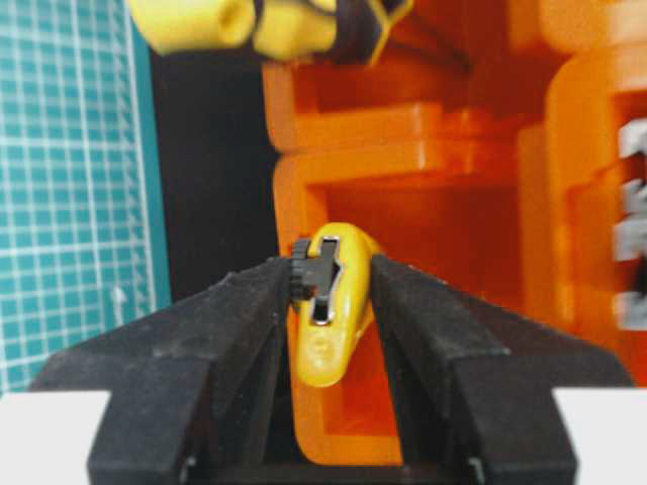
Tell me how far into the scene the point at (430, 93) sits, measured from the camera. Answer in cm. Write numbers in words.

thirty-three centimetres

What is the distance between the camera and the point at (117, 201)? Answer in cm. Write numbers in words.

thirty-three centimetres

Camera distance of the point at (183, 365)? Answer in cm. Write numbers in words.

eight centimetres

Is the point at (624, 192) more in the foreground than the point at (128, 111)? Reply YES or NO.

YES

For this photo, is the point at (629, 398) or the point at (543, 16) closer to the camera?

the point at (629, 398)

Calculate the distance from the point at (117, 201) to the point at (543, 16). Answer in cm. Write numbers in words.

twenty-four centimetres

